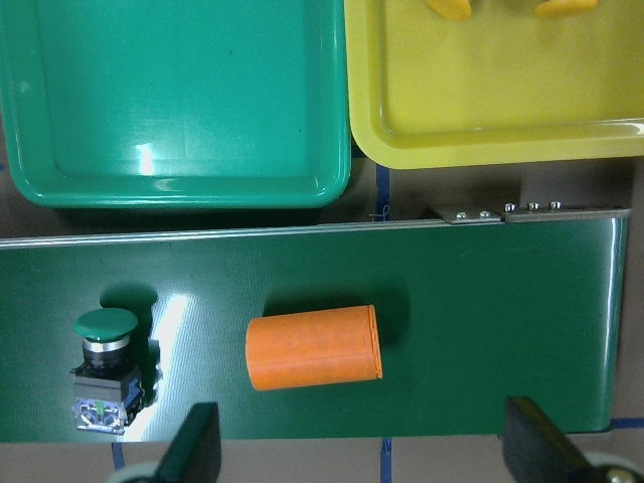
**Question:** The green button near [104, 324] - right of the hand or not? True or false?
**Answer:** False

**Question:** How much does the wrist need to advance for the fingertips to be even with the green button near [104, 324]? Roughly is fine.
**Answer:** 0.14 m

